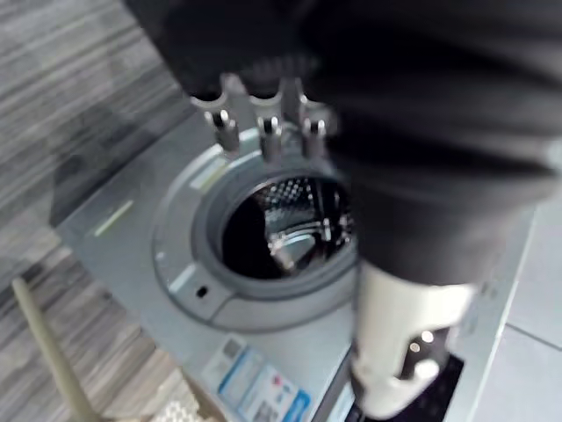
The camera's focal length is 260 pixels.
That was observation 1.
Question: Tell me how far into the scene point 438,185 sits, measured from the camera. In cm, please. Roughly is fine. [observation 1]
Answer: 5 cm

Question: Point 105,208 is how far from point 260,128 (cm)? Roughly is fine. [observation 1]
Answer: 56 cm

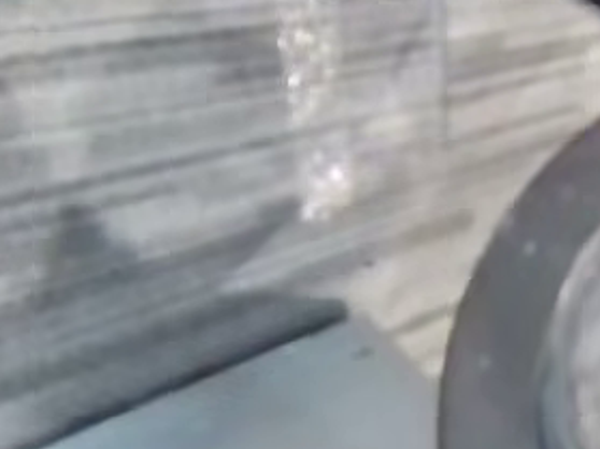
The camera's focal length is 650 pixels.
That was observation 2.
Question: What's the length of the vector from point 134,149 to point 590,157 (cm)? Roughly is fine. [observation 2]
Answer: 36 cm

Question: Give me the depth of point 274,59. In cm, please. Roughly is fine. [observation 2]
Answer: 59 cm

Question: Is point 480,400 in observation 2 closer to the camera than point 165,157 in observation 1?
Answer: yes

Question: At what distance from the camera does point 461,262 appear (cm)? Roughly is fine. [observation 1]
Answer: 6 cm

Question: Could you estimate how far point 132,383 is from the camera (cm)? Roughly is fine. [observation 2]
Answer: 67 cm

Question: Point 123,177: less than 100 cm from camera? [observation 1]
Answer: yes

